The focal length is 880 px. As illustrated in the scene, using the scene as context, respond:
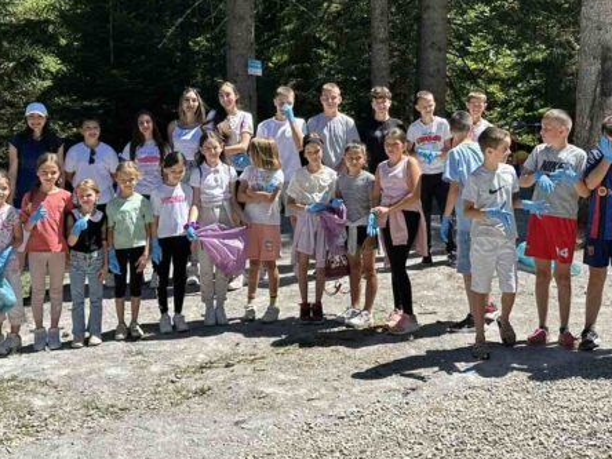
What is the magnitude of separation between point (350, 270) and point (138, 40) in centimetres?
897

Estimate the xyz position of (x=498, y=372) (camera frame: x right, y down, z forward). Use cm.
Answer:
(133, 99, 606)

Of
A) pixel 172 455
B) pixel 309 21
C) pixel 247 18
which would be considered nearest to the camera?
pixel 172 455

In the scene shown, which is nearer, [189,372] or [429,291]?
[189,372]

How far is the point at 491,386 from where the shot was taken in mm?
5794

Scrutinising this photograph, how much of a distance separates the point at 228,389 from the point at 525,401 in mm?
1976

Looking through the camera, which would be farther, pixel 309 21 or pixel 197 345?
pixel 309 21

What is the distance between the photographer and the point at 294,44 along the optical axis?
1820 centimetres

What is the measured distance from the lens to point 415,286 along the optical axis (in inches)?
346

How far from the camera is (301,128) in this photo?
9.03m

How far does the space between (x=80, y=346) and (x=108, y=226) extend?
0.99m

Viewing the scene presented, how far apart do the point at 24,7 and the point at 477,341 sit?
14.0m

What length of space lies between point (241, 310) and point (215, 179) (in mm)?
1268

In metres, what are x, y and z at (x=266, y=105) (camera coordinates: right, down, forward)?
(-0.73, -2.33, 16.43)

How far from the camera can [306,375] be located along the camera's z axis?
6.23 m

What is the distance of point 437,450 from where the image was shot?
486cm

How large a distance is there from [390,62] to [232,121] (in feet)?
34.9

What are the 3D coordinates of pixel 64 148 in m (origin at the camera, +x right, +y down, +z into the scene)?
(-2.46, -0.83, 9.04)

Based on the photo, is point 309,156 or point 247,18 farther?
point 247,18

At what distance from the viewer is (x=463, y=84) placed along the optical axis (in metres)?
22.2

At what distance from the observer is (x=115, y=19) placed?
15.1 m

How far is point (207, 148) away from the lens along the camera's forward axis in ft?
25.6

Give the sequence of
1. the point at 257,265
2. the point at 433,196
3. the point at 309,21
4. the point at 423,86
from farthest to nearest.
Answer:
the point at 309,21
the point at 423,86
the point at 433,196
the point at 257,265
